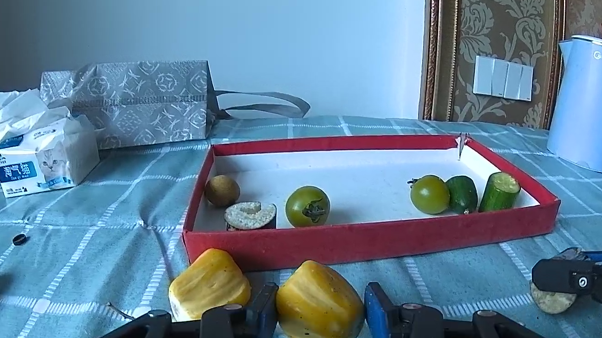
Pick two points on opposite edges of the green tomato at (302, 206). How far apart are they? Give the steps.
Physical size ≈ 3.4 cm
Endpoints: (285, 208), (329, 203)
Apparent size = √((329 − 285)² + (208 − 203)²) = 44 px
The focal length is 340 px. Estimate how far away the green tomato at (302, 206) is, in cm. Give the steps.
Depth = focal length × physical size / apparent size = 340 × 3.4 / 44 = 26.3 cm
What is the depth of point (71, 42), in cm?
60.4
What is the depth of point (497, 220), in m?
0.243
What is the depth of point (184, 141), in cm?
46.2
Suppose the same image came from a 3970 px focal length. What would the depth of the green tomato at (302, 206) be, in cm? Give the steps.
Depth = focal length × physical size / apparent size = 3970 × 3.4 / 44 = 306.8 cm
